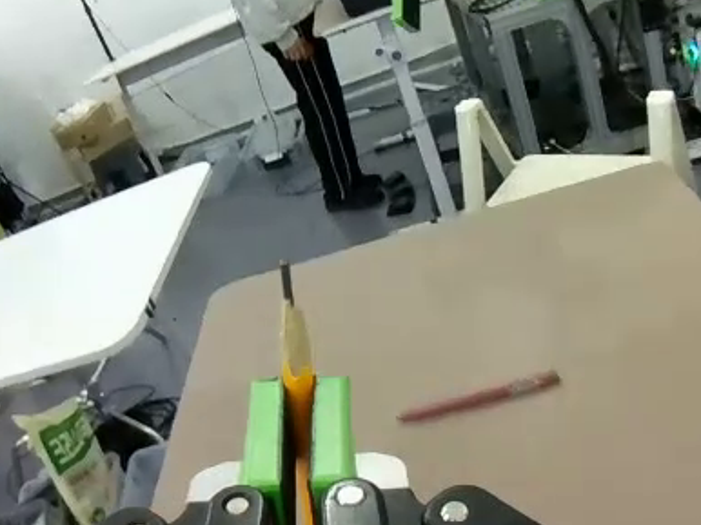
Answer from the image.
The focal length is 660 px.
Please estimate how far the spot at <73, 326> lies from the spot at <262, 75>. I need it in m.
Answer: Straight line: 3.27 m.
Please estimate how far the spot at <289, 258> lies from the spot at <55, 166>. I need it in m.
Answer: Straight line: 2.57 m.
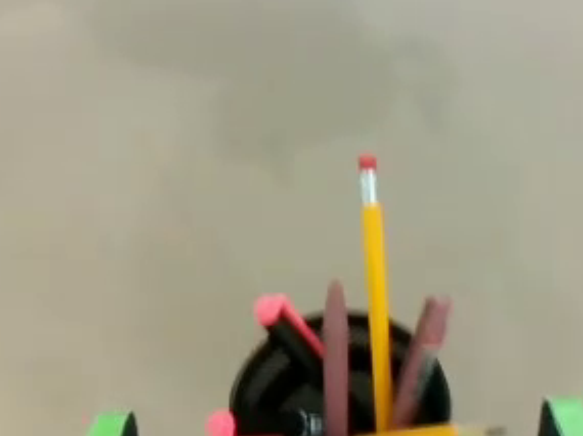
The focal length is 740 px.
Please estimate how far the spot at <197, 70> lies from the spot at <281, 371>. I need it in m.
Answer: Straight line: 0.32 m.
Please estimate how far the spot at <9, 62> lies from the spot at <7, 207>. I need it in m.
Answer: Straight line: 0.17 m.
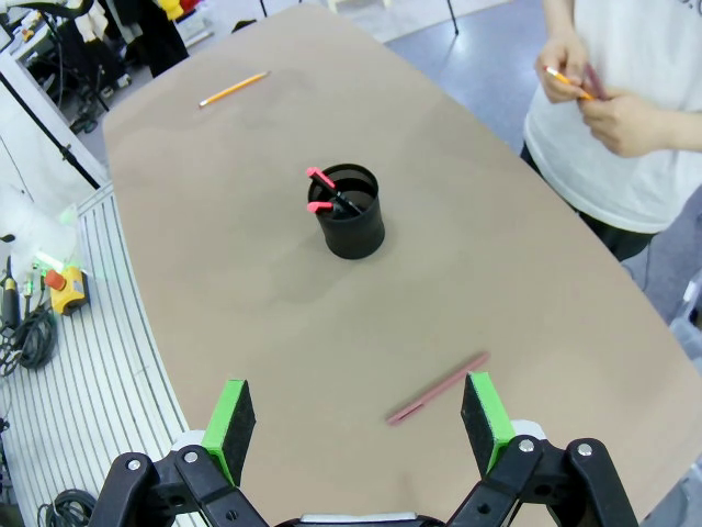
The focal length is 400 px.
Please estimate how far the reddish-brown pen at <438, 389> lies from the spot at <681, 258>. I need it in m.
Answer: Straight line: 1.61 m.
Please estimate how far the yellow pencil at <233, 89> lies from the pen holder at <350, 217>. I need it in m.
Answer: Straight line: 0.45 m.
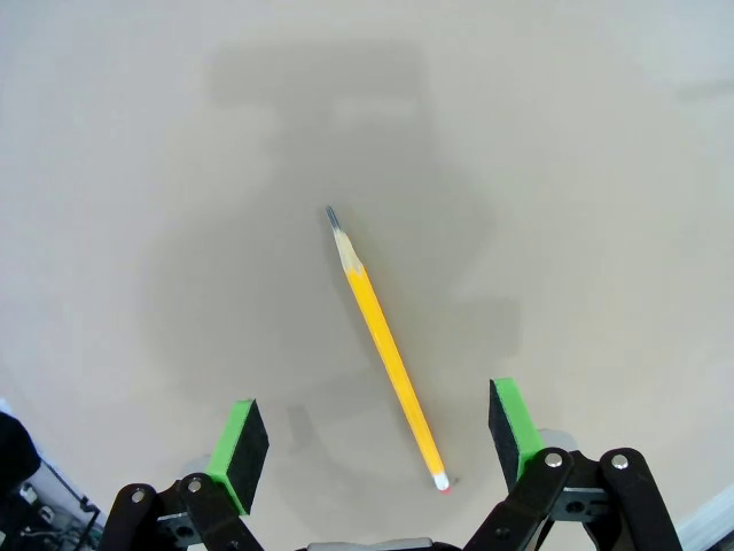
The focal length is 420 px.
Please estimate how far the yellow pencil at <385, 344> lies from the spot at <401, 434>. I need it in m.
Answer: Straight line: 0.06 m.
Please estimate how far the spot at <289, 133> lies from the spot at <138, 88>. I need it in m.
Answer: Straight line: 0.07 m.
